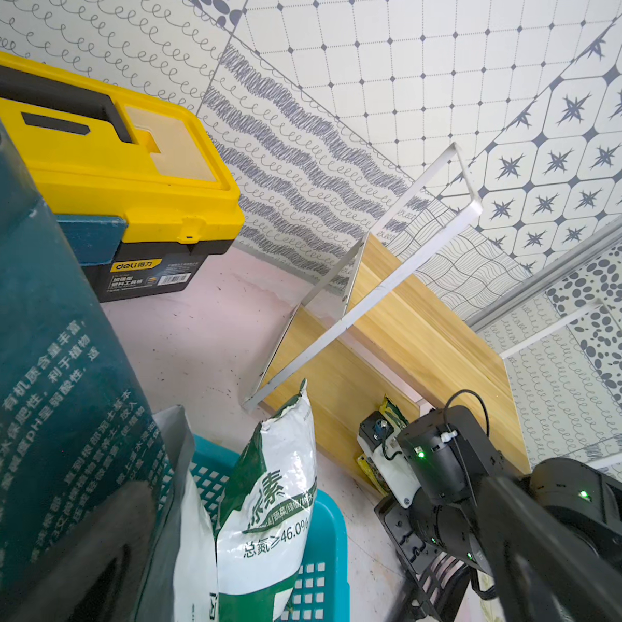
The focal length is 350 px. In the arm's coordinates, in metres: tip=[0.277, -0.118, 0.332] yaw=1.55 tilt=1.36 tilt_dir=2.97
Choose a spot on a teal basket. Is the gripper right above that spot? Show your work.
Teal basket: pixel (320, 599)
Spot straight below the gripper: (151, 599)
Offset right in the image ~ 0.165 m
Offset up in the image ~ 0.029 m
Image right, in the arm's axes = (cos(yaw), sin(yaw)) = (cos(1.55), sin(1.55)) = (0.021, 1.000)
Image up, in the arm's axes = (-sin(yaw), cos(yaw)) = (-1.000, 0.021)
Move = offset right * image right + offset up * image up = 0.165 * (0.021, 1.000) + 0.029 * (-1.000, 0.021) = (-0.026, 0.166) m
New position = tip + move = (0.277, -0.118) + (-0.026, 0.166) = (0.251, 0.048) m
Length of the move = sqrt((-0.026)**2 + 0.166**2) = 0.168 m
Lined up (within 0.02 m)? 0.168 >= 0.02, so no
